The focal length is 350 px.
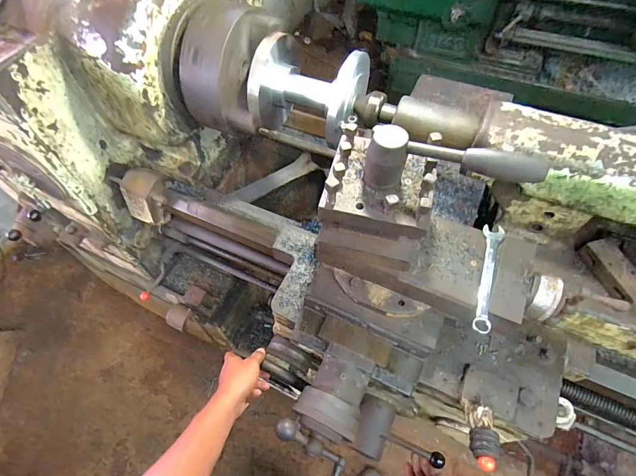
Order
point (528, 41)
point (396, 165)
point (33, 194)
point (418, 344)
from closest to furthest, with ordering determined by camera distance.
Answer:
1. point (396, 165)
2. point (418, 344)
3. point (33, 194)
4. point (528, 41)

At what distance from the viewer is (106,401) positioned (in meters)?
1.31

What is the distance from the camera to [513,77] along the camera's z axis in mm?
1809

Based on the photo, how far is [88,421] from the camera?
126.5 centimetres

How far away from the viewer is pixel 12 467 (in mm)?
1235

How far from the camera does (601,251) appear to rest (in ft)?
1.99

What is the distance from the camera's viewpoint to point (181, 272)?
1142 millimetres

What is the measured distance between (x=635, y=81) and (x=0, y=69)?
243.8cm

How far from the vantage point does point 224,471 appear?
117.2 cm

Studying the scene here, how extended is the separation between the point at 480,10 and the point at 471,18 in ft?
0.15

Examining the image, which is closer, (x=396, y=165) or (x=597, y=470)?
(x=396, y=165)

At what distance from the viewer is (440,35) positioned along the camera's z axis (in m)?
1.77

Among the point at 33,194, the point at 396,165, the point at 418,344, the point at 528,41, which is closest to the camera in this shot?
the point at 396,165

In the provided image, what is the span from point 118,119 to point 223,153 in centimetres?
26.6

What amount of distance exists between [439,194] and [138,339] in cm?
132.1

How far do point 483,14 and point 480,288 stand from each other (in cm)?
162.5

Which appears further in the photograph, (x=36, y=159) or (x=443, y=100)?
(x=443, y=100)

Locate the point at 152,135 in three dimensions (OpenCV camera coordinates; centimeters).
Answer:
(-33.3, -20.4, 68.5)

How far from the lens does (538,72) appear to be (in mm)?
1798

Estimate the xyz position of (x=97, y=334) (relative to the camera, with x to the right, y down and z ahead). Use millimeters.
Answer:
(-1000, 438, 1479)

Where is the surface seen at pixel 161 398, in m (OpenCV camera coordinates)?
(-0.653, 0.672, 1.359)

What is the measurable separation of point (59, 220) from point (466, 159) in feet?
3.33

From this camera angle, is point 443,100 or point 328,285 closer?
point 328,285
